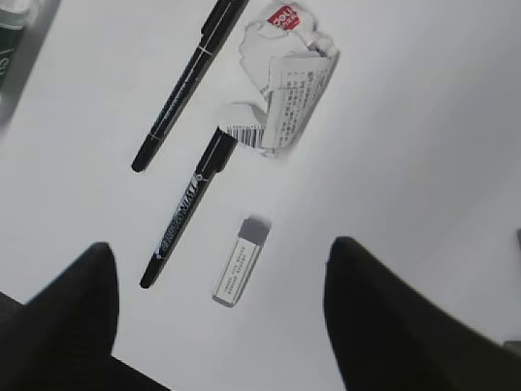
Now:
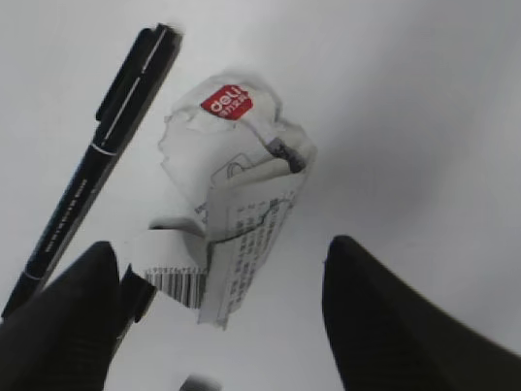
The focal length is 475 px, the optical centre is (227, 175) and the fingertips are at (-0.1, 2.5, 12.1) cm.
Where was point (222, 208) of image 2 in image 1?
[278, 69]
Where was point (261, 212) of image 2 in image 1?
[302, 78]
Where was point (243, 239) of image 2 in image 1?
[290, 91]
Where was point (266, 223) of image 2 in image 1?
[304, 87]
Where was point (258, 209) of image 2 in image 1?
[300, 76]
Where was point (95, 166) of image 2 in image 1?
[199, 61]
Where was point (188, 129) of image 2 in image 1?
[259, 34]
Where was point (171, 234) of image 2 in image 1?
[244, 106]
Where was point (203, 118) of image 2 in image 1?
[268, 27]
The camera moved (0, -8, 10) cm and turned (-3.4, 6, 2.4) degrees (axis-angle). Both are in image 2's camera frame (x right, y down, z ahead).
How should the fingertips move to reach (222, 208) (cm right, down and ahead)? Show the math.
Match in image 1: (278, 69)
Lens distortion: small
With the camera's turn undone = (278, 69) rotated by (3.4, -6, -2.4) degrees = (223, 39)
Disparity in y = 39 − 208 = -169 px
Pixels from centre = 39 − 175 = -136 px
Depth = (focal length × move down − pixels from centre × move ahead) ÷ disparity = (475 × (-8) − (-136) × 10) ÷ (-169) = (-3800 − (-1360)) ÷ (-169) = -2440 ÷ (-169) = 14.4 cm
Right of the camera = (x − centre x) × depth ÷ focal length = (222 − 227) × 14.4 ÷ 475 = -0.2 cm
Down from the camera = (y − centre y) × depth ÷ focal length = (208 − 175) × 14.4 ÷ 475 = 1.0 cm
From the fingertips = (right, down, depth) − fingertips = (-0.2, 1.0, 14.4) − (-0.1, 2.5, 12.1) = (-0.1, -1.5, 2.3) cm
Is that point where the fingertips would close? no
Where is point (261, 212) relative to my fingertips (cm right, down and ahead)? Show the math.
Match in image 1: (302, 78)
Lens distortion: small
With the camera's turn undone = (302, 78) rotated by (3.4, -6, -2.4) degrees = (248, 47)
Disparity in y = 47 − 212 = -165 px
Pixels from centre = 47 − 175 = -128 px
Depth = (focal length × move down − pixels from centre × move ahead) ÷ disparity = (475 × (-8) − (-128) × 10) ÷ (-165) = (-3800 − (-1280)) ÷ (-165) = -2520 ÷ (-165) = 15.3 cm
Right of the camera = (x − centre x) × depth ÷ focal length = (261 − 227) × 15.3 ÷ 475 = 1.1 cm
Down from the camera = (y − centre y) × depth ÷ focal length = (212 − 175) × 15.3 ÷ 475 = 1.2 cm
From the fingertips = (right, down, depth) − fingertips = (1.1, 1.2, 15.3) − (-0.1, 2.5, 12.1) = (1.2, -1.3, 3.2) cm
Is that point where the fingertips would close? no
